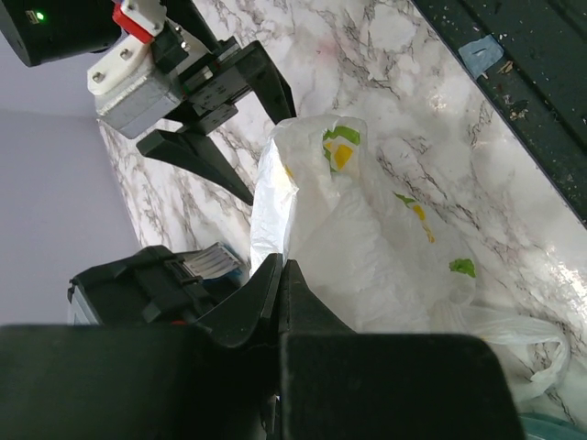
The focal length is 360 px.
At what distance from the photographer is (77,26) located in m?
0.229

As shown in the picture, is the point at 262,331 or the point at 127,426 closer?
the point at 127,426

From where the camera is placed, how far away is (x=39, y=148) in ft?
2.611

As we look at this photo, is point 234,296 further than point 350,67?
No

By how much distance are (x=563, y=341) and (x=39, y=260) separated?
0.812 m

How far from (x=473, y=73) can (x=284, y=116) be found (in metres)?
0.183

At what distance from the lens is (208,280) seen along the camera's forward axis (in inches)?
20.43

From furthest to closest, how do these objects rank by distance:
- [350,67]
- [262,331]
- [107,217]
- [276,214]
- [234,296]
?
[107,217] > [350,67] > [276,214] > [234,296] > [262,331]

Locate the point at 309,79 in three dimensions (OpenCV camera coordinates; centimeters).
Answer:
(1.7, -17.9, 44.1)

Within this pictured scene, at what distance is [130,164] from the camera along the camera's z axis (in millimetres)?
806

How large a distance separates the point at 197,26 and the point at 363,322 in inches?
9.21

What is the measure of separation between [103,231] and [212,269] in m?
0.401

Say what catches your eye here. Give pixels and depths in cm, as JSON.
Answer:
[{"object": "bag", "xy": [367, 238], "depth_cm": 17.3}]

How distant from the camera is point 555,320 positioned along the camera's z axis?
29.3 centimetres

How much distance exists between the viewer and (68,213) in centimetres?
76.3

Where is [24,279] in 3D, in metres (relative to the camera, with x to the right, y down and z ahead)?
(-0.499, 0.101, 0.651)

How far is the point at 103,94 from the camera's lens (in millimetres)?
183

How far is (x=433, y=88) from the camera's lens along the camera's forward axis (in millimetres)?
341
